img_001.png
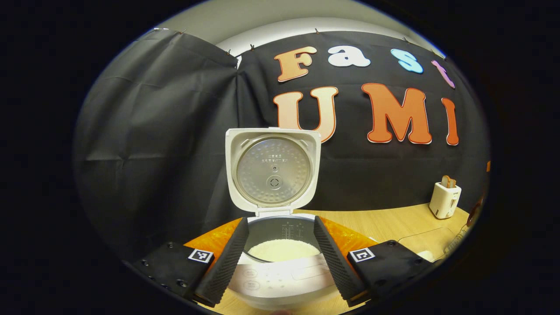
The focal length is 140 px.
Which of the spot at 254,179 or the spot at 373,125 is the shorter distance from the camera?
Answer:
the spot at 254,179
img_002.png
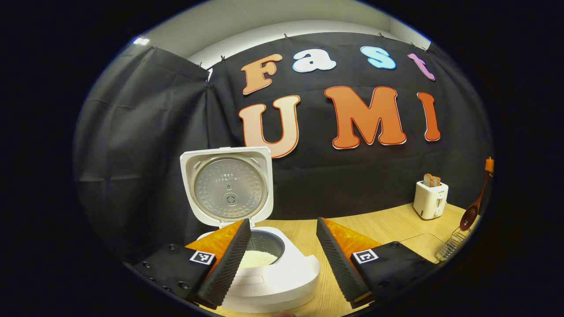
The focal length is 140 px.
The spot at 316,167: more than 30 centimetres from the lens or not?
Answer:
yes
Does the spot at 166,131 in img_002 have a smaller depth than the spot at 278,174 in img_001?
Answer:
no
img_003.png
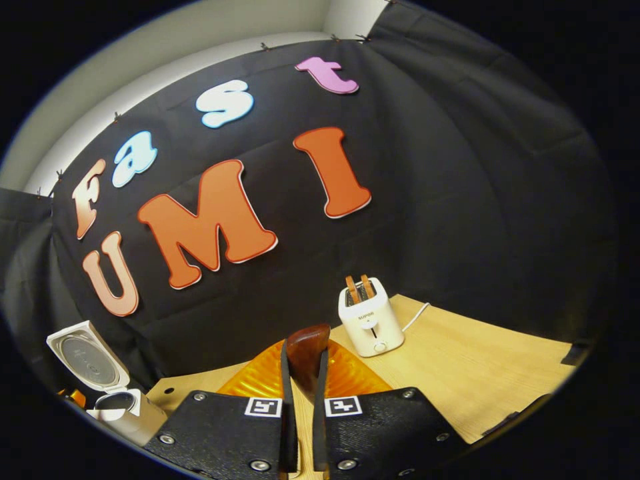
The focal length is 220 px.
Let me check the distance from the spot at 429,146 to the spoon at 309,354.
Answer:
74.7 centimetres
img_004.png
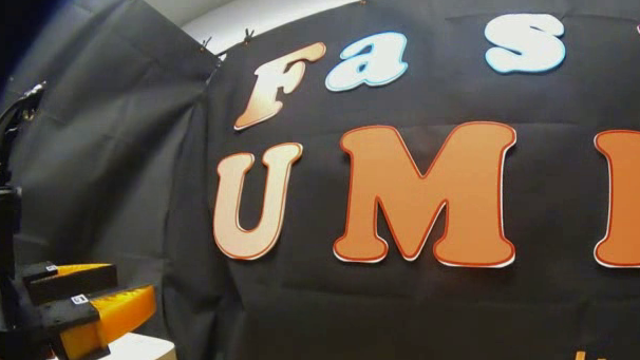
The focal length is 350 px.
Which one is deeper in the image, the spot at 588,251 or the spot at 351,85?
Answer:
the spot at 351,85
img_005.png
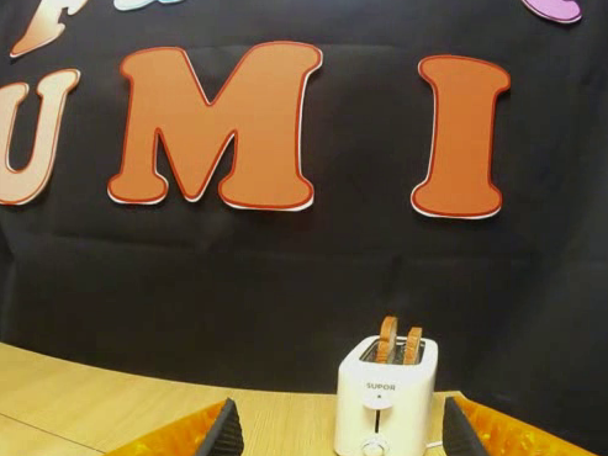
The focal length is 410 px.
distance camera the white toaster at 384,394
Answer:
40.4 centimetres
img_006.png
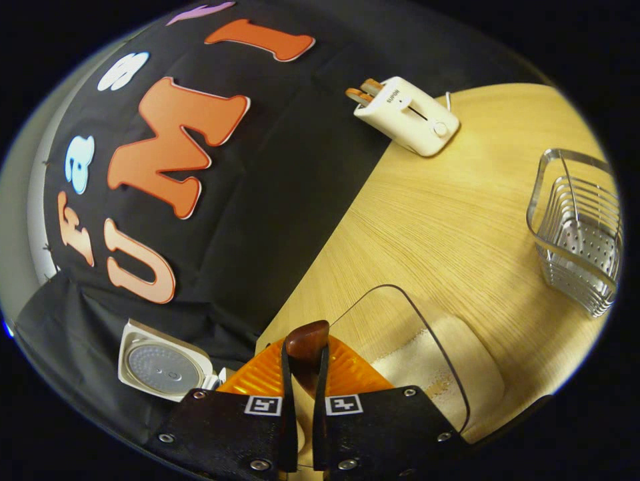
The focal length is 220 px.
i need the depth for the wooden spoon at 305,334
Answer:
10.7 centimetres
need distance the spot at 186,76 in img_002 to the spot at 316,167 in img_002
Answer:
119.8 centimetres
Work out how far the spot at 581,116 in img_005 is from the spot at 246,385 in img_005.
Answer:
83.5 centimetres
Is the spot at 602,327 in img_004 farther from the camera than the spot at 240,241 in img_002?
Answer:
yes
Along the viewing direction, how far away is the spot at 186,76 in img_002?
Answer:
72.6 centimetres
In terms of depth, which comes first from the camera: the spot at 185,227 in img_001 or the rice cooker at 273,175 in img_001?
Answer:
the rice cooker at 273,175 in img_001
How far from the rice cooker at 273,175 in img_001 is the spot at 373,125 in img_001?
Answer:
49.6 centimetres
